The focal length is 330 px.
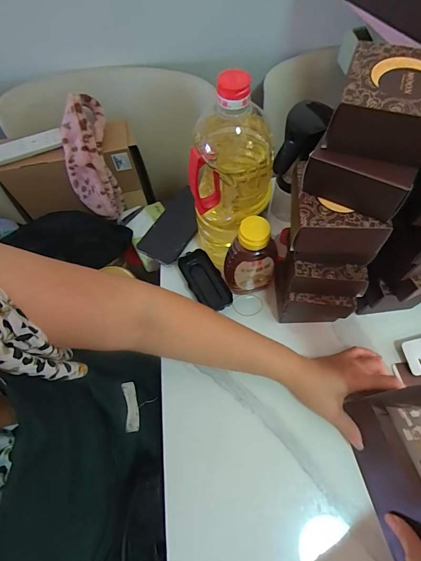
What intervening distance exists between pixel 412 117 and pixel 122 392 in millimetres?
456

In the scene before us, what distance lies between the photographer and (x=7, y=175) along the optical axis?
2.042 ft

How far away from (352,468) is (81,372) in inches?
14.00

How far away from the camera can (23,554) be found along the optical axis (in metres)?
0.254

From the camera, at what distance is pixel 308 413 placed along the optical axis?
45.1 cm

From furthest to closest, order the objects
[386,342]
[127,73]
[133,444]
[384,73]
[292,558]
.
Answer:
1. [127,73]
2. [386,342]
3. [133,444]
4. [292,558]
5. [384,73]

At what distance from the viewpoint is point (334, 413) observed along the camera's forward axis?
1.411 feet

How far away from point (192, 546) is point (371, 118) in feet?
1.602

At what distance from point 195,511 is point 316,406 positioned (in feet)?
0.659

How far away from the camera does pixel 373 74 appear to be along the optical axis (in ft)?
0.884

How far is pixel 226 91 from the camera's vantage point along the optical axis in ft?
1.066

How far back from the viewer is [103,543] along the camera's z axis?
397 mm

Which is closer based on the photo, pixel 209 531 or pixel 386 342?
pixel 209 531

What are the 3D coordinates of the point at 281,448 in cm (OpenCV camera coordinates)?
(9.4, 22.2, 44.1)

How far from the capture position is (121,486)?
0.430 metres

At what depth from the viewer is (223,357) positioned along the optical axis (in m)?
0.417

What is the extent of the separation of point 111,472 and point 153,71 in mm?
701

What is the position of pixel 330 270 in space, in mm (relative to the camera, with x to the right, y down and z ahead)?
(143, -12, 397)

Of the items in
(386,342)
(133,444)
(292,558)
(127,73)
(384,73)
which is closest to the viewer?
(384,73)

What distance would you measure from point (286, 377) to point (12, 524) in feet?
1.016

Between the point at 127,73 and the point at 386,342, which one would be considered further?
the point at 127,73

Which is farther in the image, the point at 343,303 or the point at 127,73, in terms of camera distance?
the point at 127,73

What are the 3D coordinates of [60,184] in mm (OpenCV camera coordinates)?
(-302, -192, 670)
